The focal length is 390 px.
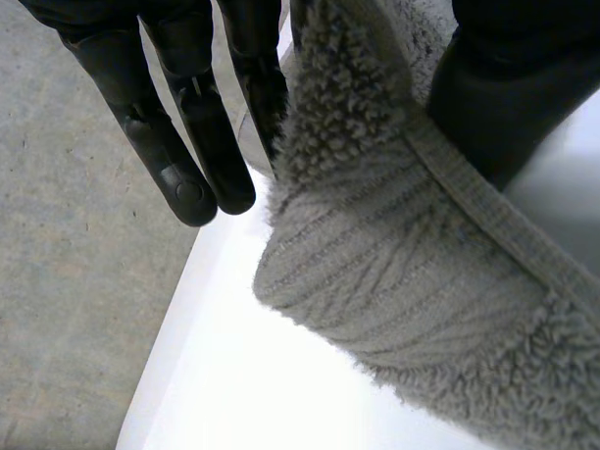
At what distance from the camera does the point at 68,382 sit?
0.551 m

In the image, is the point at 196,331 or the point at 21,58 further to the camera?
the point at 21,58

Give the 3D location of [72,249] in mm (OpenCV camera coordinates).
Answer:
(-322, 35, 546)

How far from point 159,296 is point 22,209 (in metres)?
0.220

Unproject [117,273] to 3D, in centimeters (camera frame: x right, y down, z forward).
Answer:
(-27.1, 7.1, 57.4)

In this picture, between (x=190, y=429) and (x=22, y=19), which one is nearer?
(x=190, y=429)

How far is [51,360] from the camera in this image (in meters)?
0.540

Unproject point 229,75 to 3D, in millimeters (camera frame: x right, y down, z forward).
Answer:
(-115, -246, 637)

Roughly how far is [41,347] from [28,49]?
40.3 centimetres

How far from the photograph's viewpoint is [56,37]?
1.728 feet

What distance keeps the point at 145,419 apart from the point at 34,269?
0.252 metres

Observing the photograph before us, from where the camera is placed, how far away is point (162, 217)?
0.600 metres

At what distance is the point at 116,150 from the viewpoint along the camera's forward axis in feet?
1.855

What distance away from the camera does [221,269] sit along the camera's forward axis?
441 millimetres

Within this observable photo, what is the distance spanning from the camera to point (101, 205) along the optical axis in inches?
22.05

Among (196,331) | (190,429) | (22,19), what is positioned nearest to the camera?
(190,429)

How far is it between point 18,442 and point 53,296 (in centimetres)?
20.1

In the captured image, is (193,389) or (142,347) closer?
(193,389)

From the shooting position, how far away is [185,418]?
0.370 m

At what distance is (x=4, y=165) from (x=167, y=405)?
37.6cm

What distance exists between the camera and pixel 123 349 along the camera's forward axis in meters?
0.582

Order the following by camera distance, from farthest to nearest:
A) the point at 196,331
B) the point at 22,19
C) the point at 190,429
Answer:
the point at 22,19, the point at 196,331, the point at 190,429

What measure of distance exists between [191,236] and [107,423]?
0.305 metres
